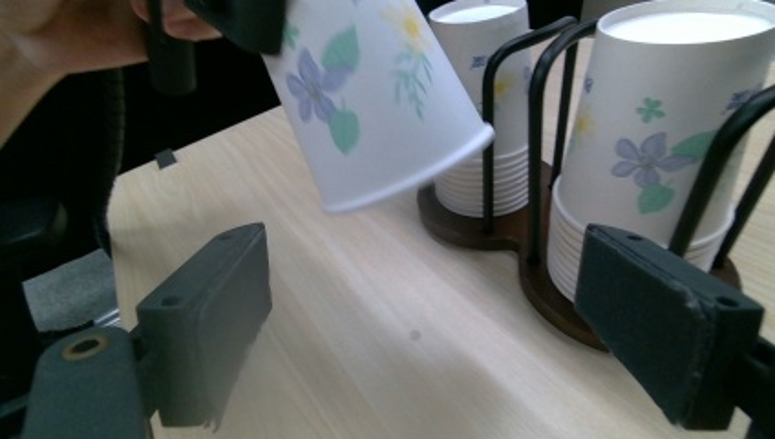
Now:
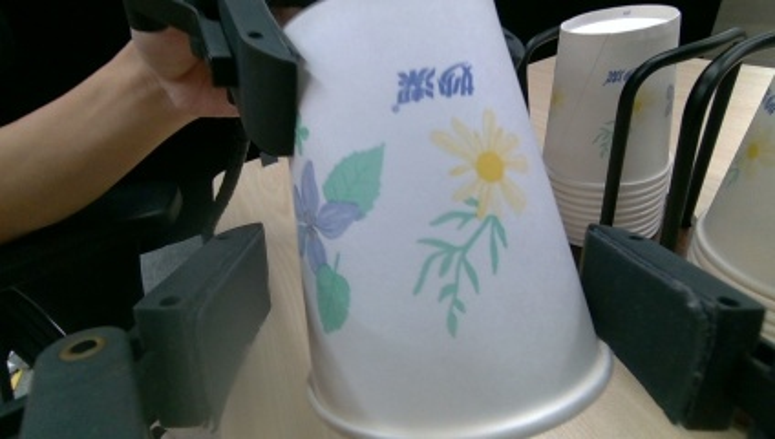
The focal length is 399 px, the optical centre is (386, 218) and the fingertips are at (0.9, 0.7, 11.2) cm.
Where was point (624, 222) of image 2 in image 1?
[502, 191]
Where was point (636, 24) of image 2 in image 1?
[491, 13]
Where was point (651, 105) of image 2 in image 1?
[512, 85]
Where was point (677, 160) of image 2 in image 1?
[529, 136]
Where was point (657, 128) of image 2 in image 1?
[519, 106]
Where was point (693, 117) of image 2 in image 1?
[536, 98]
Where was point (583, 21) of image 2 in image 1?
[450, 9]
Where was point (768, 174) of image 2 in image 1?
[592, 144]
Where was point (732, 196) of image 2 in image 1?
[571, 164]
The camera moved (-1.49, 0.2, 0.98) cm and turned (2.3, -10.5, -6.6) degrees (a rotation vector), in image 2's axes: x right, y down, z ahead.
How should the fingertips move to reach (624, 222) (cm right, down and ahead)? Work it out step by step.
Match in image 1: (502, 191)
Lens distortion: small
Without the rotation = (502, 191) rotated by (-2.3, 10.5, 6.6) degrees = (588, 225)
Disparity in x = 588 - 624 = -36 px
Pixels from centre = 588 - 386 = 202 px
Depth = (focal length · move right - pixels from centre · move ahead) / disparity = (399 · (-1.49) - 202 · 0.98) / (-36) = (-594.51 - 197.96) / (-36) = -792.47 / (-36) = 22.0 cm
Right of the camera = (x - centre x) · depth / focal length = (624 - 386) · 22.0 / 399 = 13.1 cm
Down from the camera = (y - centre y) · depth / focal length = (222 - 218) · 22.0 / 399 = 0.2 cm
Offset = (right, down, depth) - fingertips = (13.1, 0.2, 22.0) - (0.9, 0.7, 11.2) = (12.2, -0.5, 10.8) cm
Between the fingers? no
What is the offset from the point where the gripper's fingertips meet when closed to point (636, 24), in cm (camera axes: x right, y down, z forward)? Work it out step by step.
Match in image 1: (491, 13)
Lens distortion: small
Without the rotation = (491, 13) rotated by (-2.3, 10.5, 6.6) degrees = (595, 37)
Disparity in x = 595 - 636 = -41 px
Pixels from centre = 595 - 386 = 209 px
Depth = (focal length · move right - pixels from centre · move ahead) / disparity = (399 · (-1.49) - 209 · 0.98) / (-41) = (-594.51 - 204.82) / (-41) = -799.33 / (-41) = 19.5 cm
Right of the camera ≈ 12.4 cm
Down from the camera ≈ -9.6 cm
Offset = (right, down, depth) - fingertips = (12.4, -9.6, 19.5) - (0.9, 0.7, 11.2) = (11.5, -10.3, 8.3) cm
Between the fingers? no
